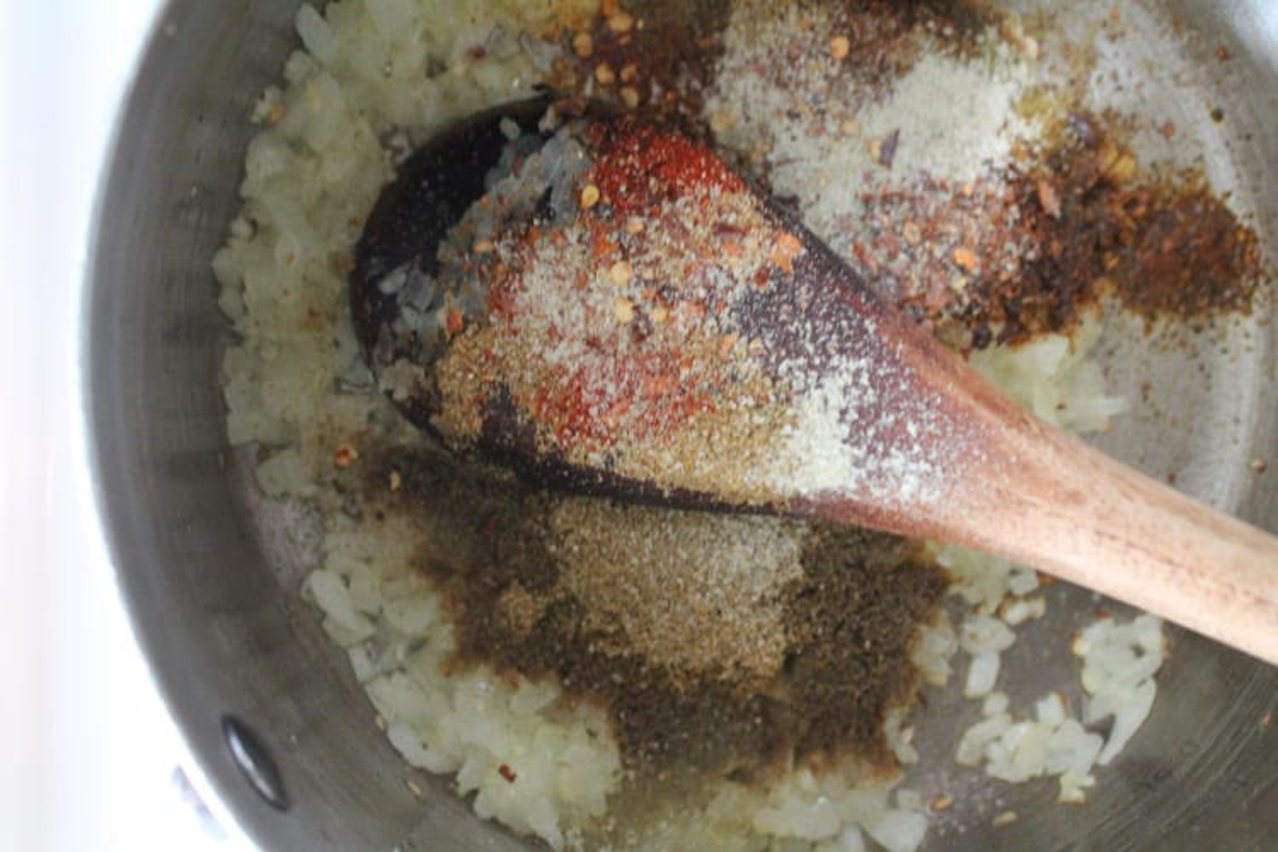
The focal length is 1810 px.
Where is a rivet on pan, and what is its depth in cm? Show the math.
Pixel: (254, 762)
Endpoints: (224, 716), (285, 810)
Size in the image = √((285 - 224)² + (810 - 716)²) = 112 px
Physical size ≈ 1.3 cm
Depth = focal length × physical size / size in the image = 1810 × 1.3 / 112 = 21.0 cm
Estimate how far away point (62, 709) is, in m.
0.246
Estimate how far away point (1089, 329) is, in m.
0.250
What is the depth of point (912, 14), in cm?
24.4
